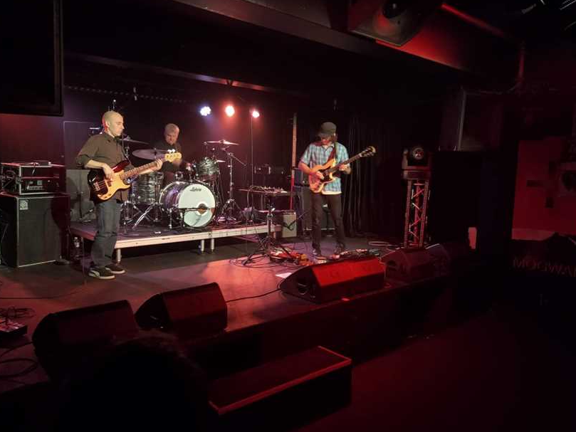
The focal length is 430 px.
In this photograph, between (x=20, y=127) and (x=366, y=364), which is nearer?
(x=366, y=364)

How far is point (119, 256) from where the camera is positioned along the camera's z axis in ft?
19.7

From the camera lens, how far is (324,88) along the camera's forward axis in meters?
7.77

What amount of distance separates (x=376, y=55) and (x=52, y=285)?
4585 millimetres

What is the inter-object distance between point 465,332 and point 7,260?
584cm

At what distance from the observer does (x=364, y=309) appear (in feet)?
13.2

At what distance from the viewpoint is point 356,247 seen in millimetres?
7459

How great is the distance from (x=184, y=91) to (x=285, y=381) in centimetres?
731

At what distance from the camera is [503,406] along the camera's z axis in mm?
3131

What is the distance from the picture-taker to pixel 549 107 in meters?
4.93

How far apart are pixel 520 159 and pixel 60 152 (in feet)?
23.3

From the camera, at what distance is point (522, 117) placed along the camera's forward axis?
5092 millimetres

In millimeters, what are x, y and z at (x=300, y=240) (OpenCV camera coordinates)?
(232, 464, 8209)

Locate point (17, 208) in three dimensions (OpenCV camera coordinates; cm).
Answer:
(-362, -10, 571)

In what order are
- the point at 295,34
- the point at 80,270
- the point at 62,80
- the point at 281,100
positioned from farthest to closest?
1. the point at 281,100
2. the point at 80,270
3. the point at 295,34
4. the point at 62,80

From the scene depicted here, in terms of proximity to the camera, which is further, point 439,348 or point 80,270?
point 80,270

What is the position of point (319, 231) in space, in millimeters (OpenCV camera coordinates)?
(474, 237, 6477)

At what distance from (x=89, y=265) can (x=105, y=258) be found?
0.75m

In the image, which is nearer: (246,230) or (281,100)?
(246,230)

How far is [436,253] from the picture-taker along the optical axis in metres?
4.93

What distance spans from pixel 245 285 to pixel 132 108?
5.35 m

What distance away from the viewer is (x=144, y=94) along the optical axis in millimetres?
8280

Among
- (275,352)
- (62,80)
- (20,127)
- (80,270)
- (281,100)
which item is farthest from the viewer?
(281,100)
